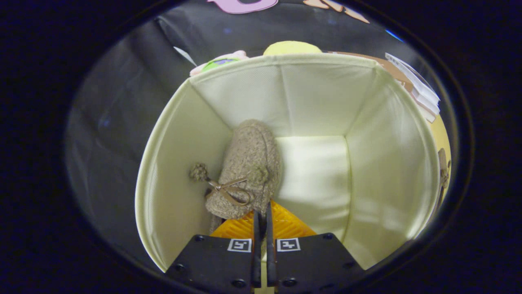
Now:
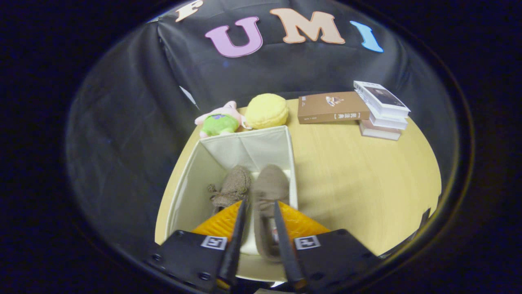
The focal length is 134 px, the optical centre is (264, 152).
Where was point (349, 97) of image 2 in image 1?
[388, 64]
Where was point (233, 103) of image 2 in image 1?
[242, 52]
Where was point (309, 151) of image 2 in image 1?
hidden
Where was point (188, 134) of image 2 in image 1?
hidden
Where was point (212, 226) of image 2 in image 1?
on the gripper
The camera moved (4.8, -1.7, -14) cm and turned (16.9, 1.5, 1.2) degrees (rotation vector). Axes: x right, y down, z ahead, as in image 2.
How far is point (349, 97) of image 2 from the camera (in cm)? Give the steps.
In image 1: (388, 64)
Lens distortion: too large to triangulate
Estimated depth ≈ 41.7 cm
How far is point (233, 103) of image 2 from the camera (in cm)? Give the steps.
In image 1: (242, 52)
Lens distortion: too large to triangulate
Estimated depth ≈ 58.5 cm
